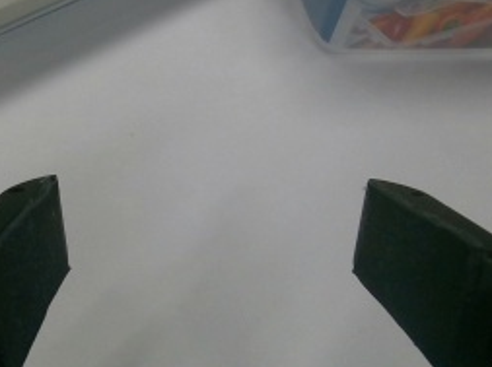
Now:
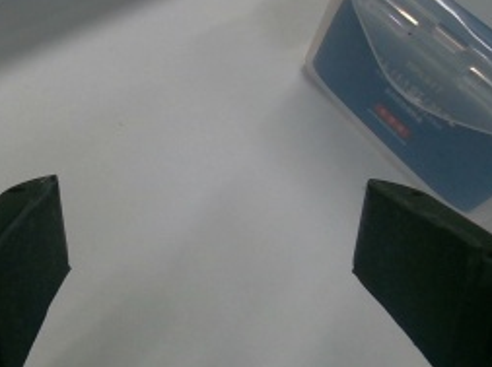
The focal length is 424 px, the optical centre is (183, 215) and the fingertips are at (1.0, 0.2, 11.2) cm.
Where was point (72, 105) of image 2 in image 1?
[87, 119]
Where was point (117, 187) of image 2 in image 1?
[125, 194]
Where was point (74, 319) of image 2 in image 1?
[83, 324]
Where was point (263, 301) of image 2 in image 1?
[267, 304]
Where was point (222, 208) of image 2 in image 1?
[226, 213]
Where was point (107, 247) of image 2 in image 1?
[114, 252]
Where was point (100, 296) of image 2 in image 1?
[106, 300]
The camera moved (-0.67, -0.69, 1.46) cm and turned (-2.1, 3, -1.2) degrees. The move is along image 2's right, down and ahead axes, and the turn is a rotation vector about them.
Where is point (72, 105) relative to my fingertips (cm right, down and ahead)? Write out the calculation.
Same point in image 1: (87, 119)
Lens distortion: small
Corrected for the turn = (87, 119) rotated by (2.1, -3, 1.2) degrees = (65, 99)
Parallax in x = 65 - 72 = -7 px, too small to triangulate
Depth by eye: about 18.8 cm
Right of the camera = (x - centre x) * depth / focal length = (72 - 183) * 18.8 / 424 = -4.9 cm
Down from the camera = (y - centre y) * depth / focal length = (105 - 215) * 18.8 / 424 = -4.9 cm
From the fingertips = (right, down, depth) - fingertips = (-4.9, -4.9, 18.8) - (1.0, 0.2, 11.2) = (-5.9, -5.1, 7.6) cm
Between the fingers? no
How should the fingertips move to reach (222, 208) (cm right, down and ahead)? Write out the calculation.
Same point in image 1: (226, 213)
Lens distortion: small
Corrected for the turn = (226, 213) rotated by (2.1, -3, 1.2) degrees = (204, 198)
Parallax in x = 204 - 222 = -18 px
Pixels from centre = 204 - 183 = 21 px
Depth = (focal length * move right - pixels from centre * move ahead) / parallax = (424 * (-0.67) - 21 * 1.46) / (-18) = (-284.08 - 30.66) / (-18) = -314.74 / (-18) = 17.5 cm
Right of the camera = (x - centre x) * depth / focal length = (222 - 183) * 17.5 / 424 = 1.6 cm
Down from the camera = (y - centre y) * depth / focal length = (208 - 215) * 17.5 / 424 = -0.3 cm
From the fingertips = (right, down, depth) - fingertips = (1.6, -0.3, 17.5) - (1.0, 0.2, 11.2) = (0.6, -0.5, 6.3) cm
Between the fingers? no
